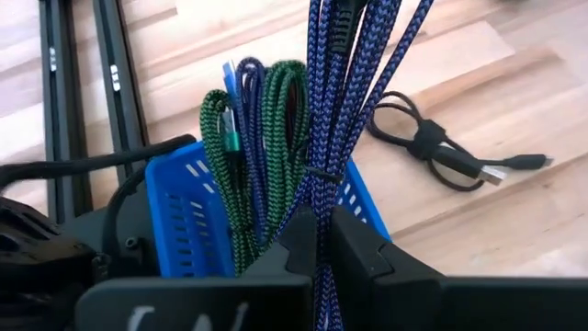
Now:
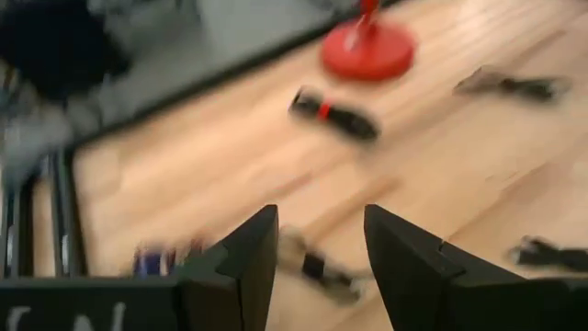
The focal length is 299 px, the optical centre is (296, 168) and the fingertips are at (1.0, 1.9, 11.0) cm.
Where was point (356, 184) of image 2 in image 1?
[502, 47]
